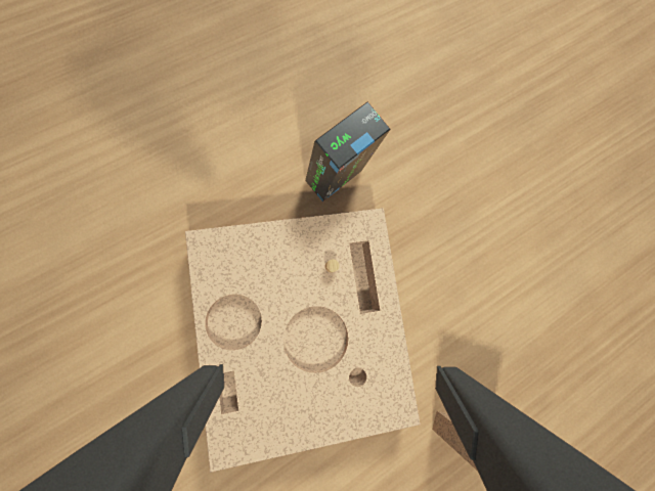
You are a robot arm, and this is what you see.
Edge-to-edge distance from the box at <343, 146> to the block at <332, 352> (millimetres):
16
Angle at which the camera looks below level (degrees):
79
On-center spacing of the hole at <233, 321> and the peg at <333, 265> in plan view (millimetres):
73
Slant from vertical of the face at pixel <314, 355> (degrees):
90
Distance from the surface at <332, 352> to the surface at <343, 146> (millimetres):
135
